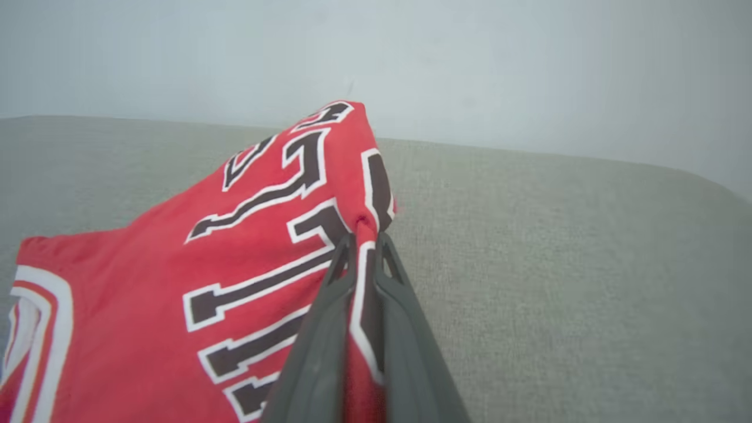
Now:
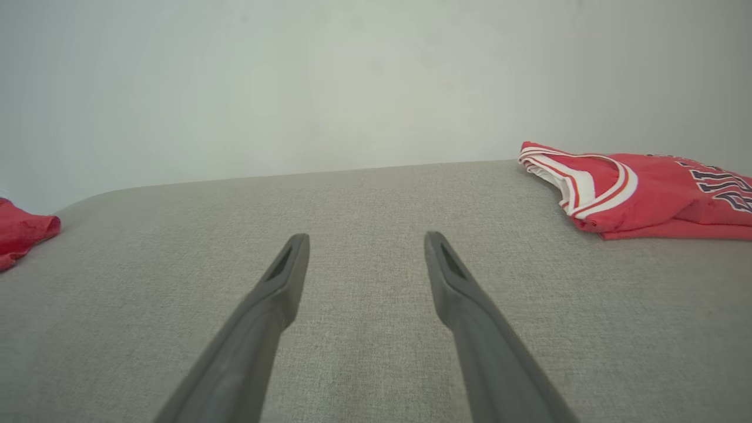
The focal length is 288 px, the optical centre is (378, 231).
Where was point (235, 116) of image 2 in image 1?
[175, 41]
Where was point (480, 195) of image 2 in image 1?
[495, 232]
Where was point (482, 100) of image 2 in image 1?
[514, 53]
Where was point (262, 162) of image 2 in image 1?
[216, 108]
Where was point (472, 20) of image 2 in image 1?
out of view
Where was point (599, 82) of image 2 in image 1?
[678, 51]
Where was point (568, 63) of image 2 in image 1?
[645, 16]
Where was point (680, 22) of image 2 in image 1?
out of view
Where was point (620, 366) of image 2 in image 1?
out of view
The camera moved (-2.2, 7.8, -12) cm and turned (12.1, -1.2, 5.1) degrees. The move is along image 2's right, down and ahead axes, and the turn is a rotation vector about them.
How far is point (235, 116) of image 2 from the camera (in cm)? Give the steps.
In image 1: (175, 41)
Lens distortion: too large to triangulate
Estimated depth ~ 60.7 cm
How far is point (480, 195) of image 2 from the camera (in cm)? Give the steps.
In image 1: (495, 232)
Lens distortion: small
With the camera's turn undone = (495, 232) rotated by (-12.1, 1.2, -5.1) degrees = (507, 283)
Disparity in y = 283 - 195 = 88 px
Pixels from centre = 283 - 231 = 52 px
Depth = (focal length * move down - pixels from centre * move ahead) / disparity = (288 * 7.8 - 52 * (-12)) / 88 = (2246.4 - (-624)) / 88 = 2870.4 / 88 = 32.6 cm
